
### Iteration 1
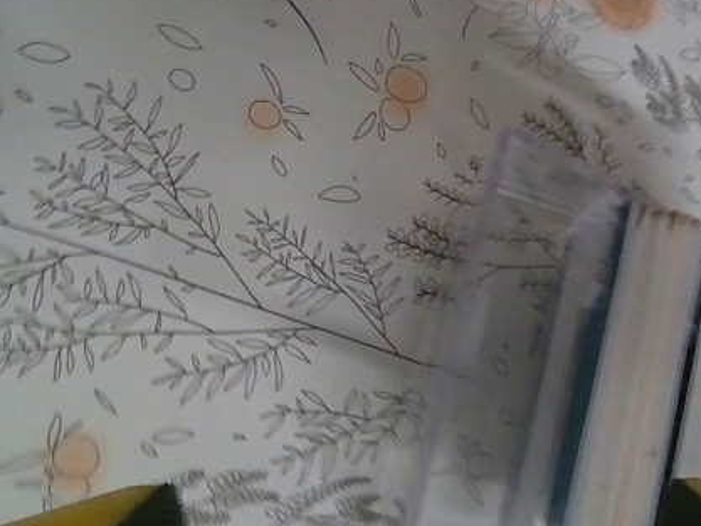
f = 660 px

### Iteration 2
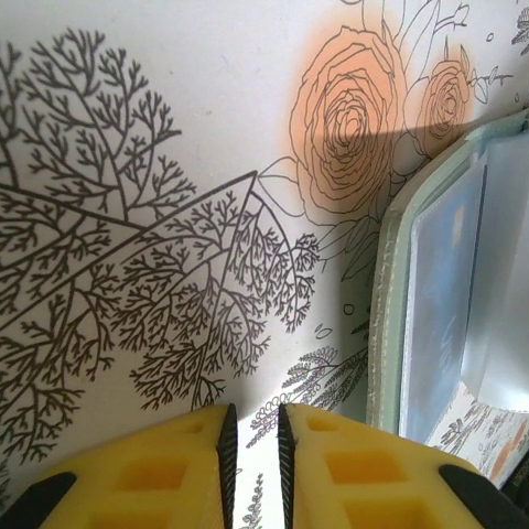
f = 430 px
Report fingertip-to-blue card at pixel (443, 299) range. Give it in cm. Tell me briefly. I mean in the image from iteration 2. Approximately 6 centimetres.
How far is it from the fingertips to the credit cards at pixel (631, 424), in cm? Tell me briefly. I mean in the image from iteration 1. About 6 centimetres straight-line.
